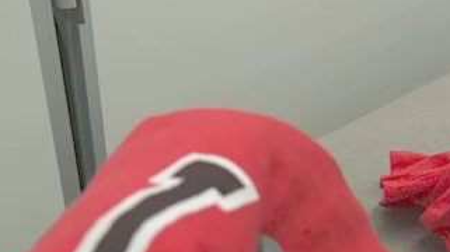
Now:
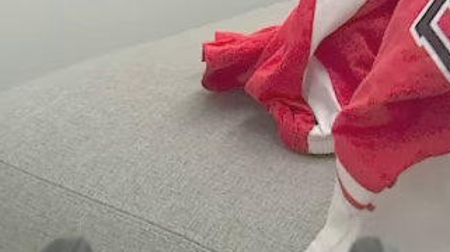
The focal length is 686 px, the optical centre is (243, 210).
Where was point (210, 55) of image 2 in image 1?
[388, 189]
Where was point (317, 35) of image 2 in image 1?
out of view
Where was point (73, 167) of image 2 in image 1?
out of view
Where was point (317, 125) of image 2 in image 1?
out of view
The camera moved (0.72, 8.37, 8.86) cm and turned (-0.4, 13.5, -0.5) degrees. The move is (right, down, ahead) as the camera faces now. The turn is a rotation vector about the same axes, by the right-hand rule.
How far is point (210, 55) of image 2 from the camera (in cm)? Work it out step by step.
Match in image 1: (388, 189)
Lens distortion: small
Corrected for the turn = (388, 189) rotated by (0.4, -13.5, 0.5) degrees = (224, 185)
Parallax in y = 185 - 55 = 130 px
Pixels from centre = 185 - 210 = -25 px
Depth = (focal length · move down - pixels from centre · move ahead) / parallax = (686 · 8.37 - (-25) · 8.86) / 130 = (5741.82 - (-221.5)) / 130 = 5963.32 / 130 = 45.9 cm
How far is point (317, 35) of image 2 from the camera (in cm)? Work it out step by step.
Match in image 1: out of view, so can't triangulate
Estimated depth ≈ 40.2 cm
